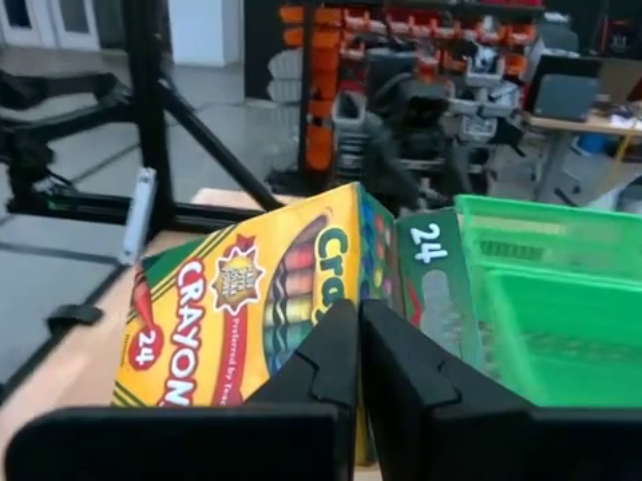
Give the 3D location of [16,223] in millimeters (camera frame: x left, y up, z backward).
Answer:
(1744, 96, -2421)

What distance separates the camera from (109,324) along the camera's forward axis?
51.0 centimetres

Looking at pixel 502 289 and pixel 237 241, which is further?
pixel 502 289

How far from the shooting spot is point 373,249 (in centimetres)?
12.6

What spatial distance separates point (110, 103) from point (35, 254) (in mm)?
1768

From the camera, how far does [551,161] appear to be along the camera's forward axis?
2472 mm

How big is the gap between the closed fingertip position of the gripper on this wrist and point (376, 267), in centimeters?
1.9

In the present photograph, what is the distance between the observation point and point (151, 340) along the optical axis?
143mm

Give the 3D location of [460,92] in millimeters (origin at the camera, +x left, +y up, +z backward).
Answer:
(-708, 751, -2204)

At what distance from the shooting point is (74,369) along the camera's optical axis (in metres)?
0.45

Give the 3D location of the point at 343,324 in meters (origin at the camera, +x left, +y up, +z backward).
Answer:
(-0.004, -0.017, -0.088)

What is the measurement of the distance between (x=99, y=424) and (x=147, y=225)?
70.6 centimetres

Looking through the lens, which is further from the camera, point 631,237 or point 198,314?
point 631,237

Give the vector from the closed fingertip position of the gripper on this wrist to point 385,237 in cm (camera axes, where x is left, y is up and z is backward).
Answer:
(-1.2, 2.0, -2.8)

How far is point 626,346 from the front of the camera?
0.927 feet

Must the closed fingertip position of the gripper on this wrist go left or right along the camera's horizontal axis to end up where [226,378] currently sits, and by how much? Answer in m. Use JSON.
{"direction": "left", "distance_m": 0.035}

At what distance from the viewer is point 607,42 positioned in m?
3.98

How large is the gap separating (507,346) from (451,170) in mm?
291

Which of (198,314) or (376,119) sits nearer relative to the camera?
(198,314)

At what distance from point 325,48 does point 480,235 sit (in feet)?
8.13

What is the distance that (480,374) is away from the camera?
0.220 ft

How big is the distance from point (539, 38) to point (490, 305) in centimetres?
231.7

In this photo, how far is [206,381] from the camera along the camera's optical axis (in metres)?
0.12

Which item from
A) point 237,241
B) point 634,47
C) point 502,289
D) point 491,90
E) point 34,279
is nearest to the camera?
point 237,241

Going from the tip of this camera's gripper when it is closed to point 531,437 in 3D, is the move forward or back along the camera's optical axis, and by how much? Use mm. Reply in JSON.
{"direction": "back", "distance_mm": 74}

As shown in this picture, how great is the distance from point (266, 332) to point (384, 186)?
1.200 ft

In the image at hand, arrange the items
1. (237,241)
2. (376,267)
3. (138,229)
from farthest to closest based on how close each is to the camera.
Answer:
(138,229), (237,241), (376,267)
